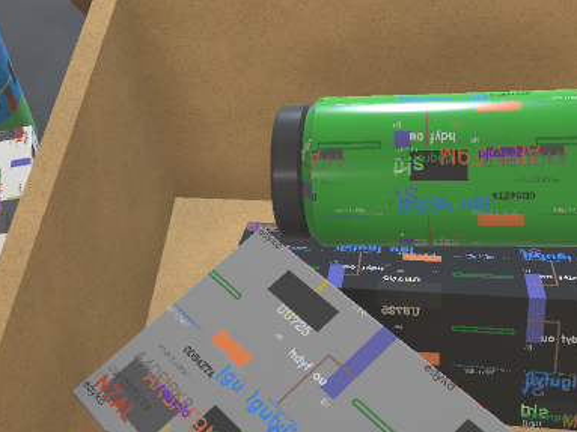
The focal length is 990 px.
I'm trying to figure out if pixel [146, 408] or pixel [33, 82] is closer to the camera. Which? pixel [146, 408]
I'm trying to figure out if pixel [268, 50] or pixel [174, 393] is closer to the camera. Which? pixel [174, 393]
From the camera, how far is pixel [399, 212] (millimeters)? 450
200 millimeters: is pixel [180, 371] farther than that from the camera? (Y/N) Y
Camera distance of pixel [428, 113] (millimeters)? 451
